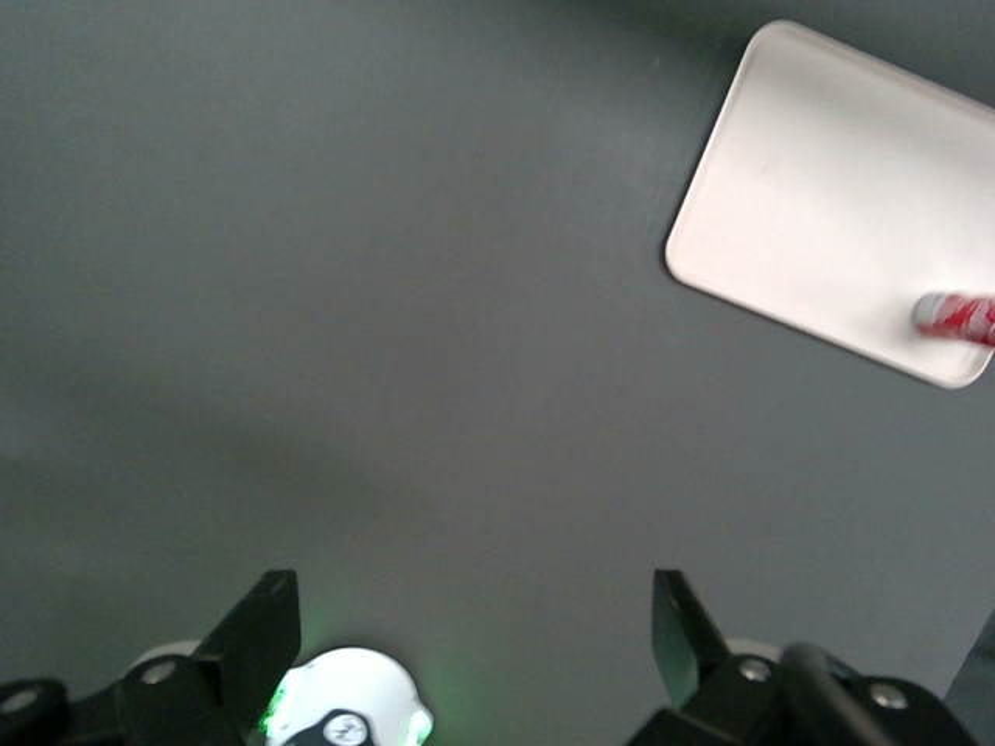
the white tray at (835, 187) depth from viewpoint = 604 mm
